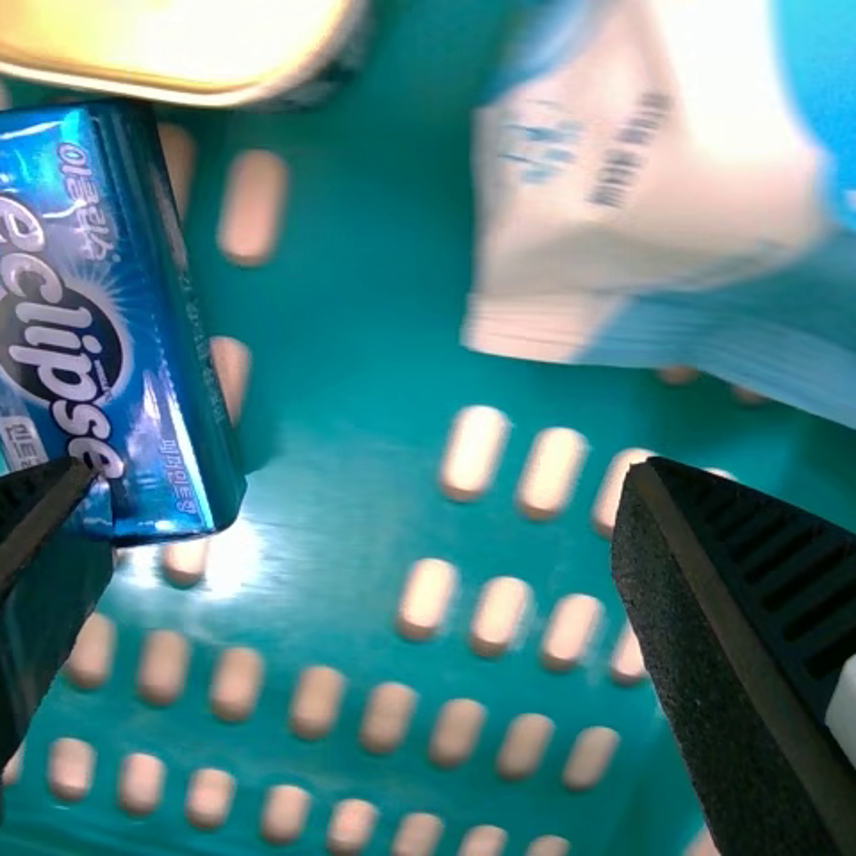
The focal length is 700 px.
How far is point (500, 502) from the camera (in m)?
0.15
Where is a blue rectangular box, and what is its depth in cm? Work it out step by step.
Position in the image: (65, 329)
Edges: (6, 113), (115, 540)
Apparent size = sqrt((115 - 6)^2 + (540 - 113)^2) = 441 px
Real size: about 7.2 cm
Distance from the camera = focal length * real size / apparent size = 700 * 7.2 / 441 = 11.4 cm
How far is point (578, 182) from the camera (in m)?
0.09
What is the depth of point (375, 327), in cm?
14.3
